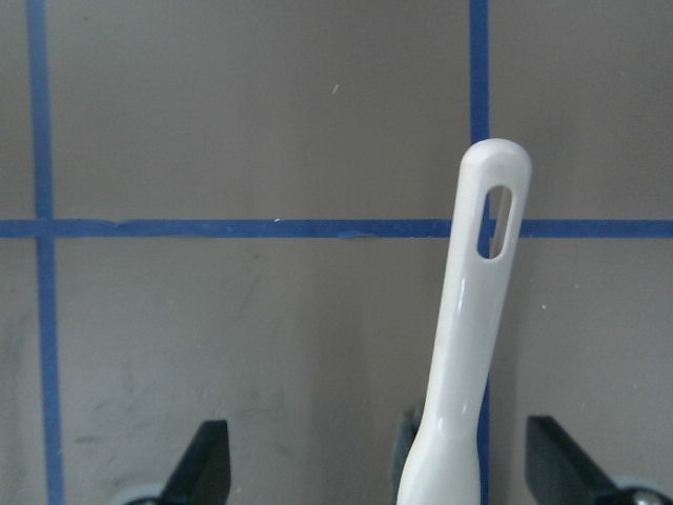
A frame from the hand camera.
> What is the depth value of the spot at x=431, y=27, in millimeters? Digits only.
258
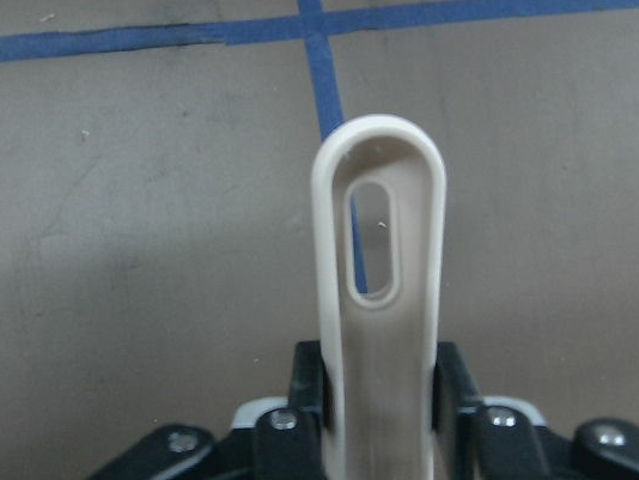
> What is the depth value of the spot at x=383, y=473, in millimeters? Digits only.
168
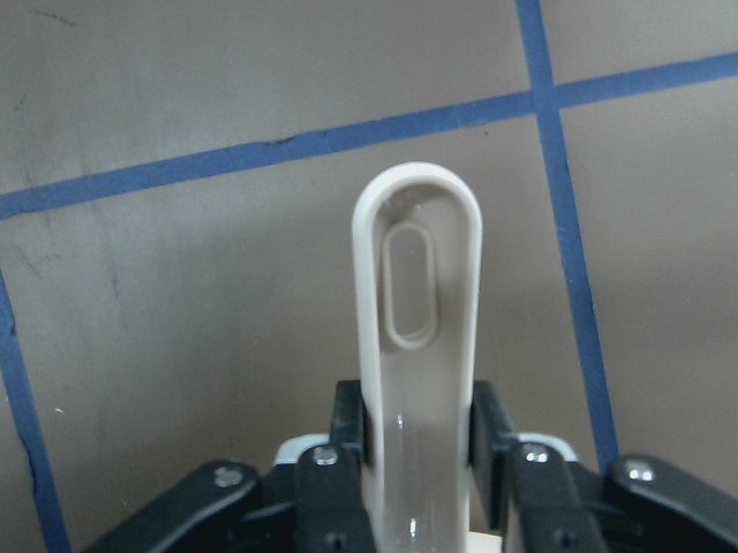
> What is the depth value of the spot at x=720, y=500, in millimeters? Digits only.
93
